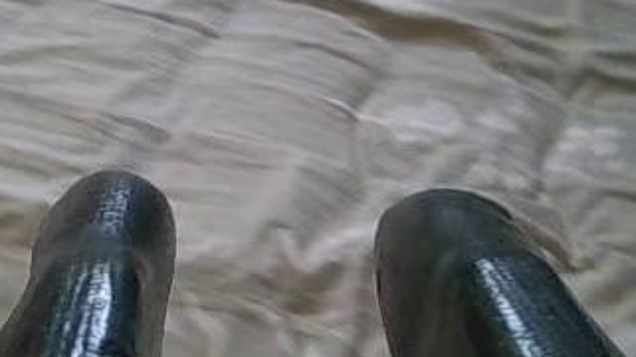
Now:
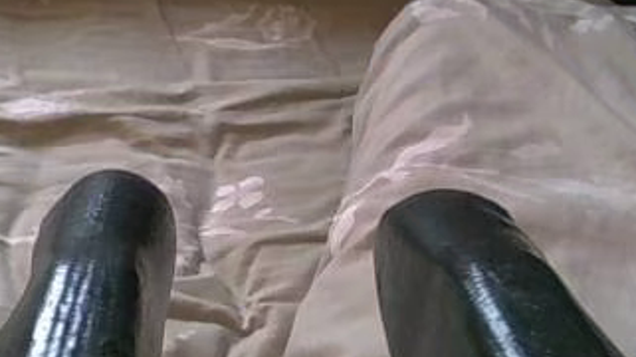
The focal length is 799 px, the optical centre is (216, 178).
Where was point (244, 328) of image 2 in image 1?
[574, 265]
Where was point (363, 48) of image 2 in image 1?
out of view
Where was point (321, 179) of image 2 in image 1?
out of view
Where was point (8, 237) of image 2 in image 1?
[358, 112]
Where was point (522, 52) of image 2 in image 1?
out of view
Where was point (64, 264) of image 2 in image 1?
on the gripper
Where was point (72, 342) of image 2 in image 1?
on the gripper
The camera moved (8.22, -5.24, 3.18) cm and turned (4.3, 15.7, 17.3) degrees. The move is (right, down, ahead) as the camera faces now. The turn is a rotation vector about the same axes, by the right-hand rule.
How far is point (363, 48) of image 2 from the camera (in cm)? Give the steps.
Match in image 1: out of view, so can't triangulate
Depth ≈ 77.6 cm
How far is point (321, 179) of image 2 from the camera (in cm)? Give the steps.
Match in image 1: out of view, so can't triangulate
Depth ≈ 63.4 cm
